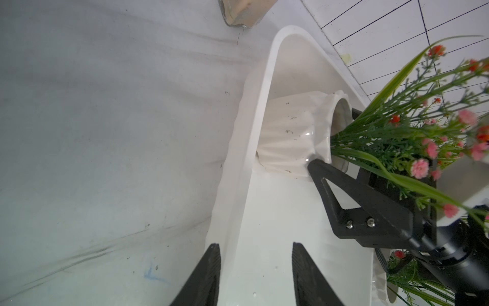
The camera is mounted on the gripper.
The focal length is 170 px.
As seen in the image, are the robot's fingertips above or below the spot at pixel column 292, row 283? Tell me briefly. The robot's fingertips appear above the spot at pixel column 292, row 283 in the image.
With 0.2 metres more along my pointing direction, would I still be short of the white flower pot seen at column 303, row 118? no
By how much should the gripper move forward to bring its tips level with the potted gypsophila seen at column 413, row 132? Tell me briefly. Something like 0.04 metres.
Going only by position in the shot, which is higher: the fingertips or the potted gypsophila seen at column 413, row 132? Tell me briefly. In the shot, the potted gypsophila seen at column 413, row 132 appears higher than the fingertips.
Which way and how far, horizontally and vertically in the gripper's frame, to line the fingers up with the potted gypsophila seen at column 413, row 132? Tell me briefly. It's 0.11 metres right and 0.05 metres up.
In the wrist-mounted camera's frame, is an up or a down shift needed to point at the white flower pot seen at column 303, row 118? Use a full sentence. Shift up, then it points at the white flower pot seen at column 303, row 118.
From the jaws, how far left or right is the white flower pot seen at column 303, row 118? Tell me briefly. About 0.05 metres right.
